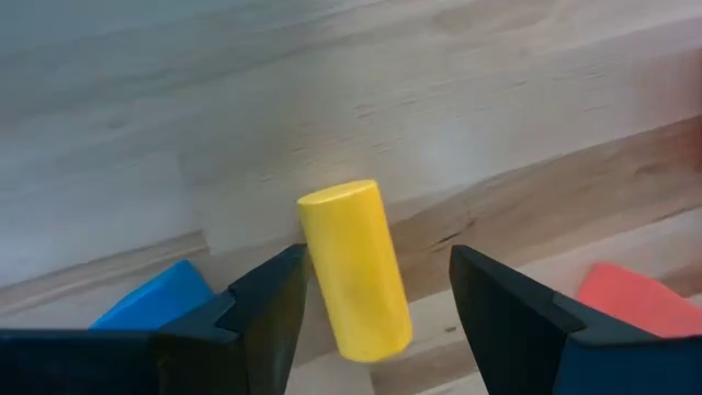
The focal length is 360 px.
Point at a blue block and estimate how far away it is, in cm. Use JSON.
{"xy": [159, 298], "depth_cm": 11.4}
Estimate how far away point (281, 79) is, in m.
0.136
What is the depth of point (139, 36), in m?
0.127
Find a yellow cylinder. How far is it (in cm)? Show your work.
Position in the image: (353, 269)
Endpoints: (318, 282), (397, 263)
Span in pixels = sqrt((397 - 318)^2 + (282 - 263)^2) = 81 px
Actual span ≈ 2.9 cm
Depth = focal length * actual span / span in pixels = 360 * 2.9 / 81 = 12.9 cm
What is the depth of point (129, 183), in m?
0.133
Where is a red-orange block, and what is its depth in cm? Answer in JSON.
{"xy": [636, 302], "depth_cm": 14.2}
